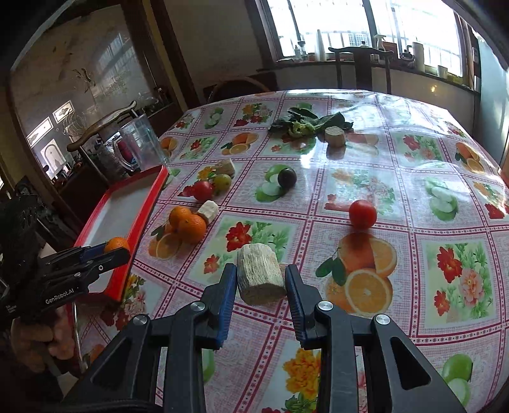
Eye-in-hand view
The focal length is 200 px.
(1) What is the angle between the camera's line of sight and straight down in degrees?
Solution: 48°
